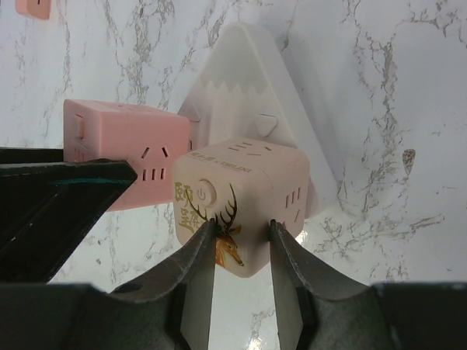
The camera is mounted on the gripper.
Q: Going sideways from the right border of the picture to the deer-printed block at (244,182), would the path cross the pink socket block at (145,136)'s horizontal position?
A: no
Q: If the pink socket block at (145,136) were pushed sideways toward the image's nearest edge, would it go left or right?
A: left
